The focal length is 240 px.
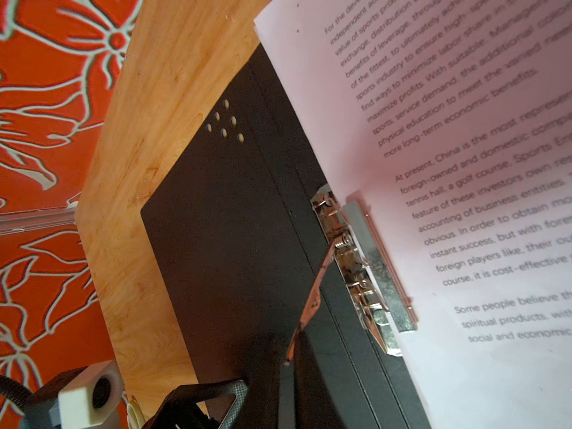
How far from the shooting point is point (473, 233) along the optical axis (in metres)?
0.105

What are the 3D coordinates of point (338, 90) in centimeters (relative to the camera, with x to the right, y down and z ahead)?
(2.9, -6.4, 13.0)

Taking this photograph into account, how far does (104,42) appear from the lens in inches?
11.86

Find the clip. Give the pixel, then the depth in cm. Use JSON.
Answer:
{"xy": [360, 267], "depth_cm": 14.0}

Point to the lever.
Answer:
(314,292)

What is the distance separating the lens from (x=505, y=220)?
0.322 ft

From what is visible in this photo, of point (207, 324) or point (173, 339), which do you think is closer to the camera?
point (207, 324)

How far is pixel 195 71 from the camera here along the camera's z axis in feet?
0.705

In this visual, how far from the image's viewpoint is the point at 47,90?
32.8 centimetres

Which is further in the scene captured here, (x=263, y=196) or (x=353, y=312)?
(x=263, y=196)

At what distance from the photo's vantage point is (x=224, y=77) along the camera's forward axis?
192 millimetres

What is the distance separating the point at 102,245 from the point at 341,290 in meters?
0.516

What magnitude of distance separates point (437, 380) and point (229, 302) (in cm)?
17.3

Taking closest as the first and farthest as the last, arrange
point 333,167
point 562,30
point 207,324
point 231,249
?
point 562,30, point 333,167, point 231,249, point 207,324

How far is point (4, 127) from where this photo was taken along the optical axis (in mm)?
353

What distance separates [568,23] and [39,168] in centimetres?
67.6

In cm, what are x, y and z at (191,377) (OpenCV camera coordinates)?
(-12.2, 19.7, 31.9)

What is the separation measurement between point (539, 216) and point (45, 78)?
0.498 metres

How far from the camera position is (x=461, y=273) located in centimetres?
11.0
